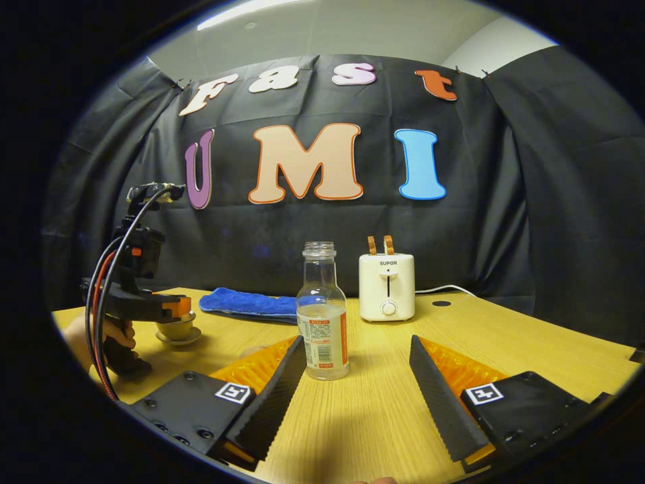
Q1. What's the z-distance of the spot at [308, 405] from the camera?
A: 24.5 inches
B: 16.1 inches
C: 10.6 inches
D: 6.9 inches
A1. D

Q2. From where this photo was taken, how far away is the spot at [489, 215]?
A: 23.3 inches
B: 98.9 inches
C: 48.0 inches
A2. A

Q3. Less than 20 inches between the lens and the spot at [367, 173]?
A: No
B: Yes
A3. A

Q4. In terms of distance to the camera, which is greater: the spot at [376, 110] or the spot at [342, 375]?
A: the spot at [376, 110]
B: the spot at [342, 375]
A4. A

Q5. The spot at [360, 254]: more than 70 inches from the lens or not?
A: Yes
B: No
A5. B

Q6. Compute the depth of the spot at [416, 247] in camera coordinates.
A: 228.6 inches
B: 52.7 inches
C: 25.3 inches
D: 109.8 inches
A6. C

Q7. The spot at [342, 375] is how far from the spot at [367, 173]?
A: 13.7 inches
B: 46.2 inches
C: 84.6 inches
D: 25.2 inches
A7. D

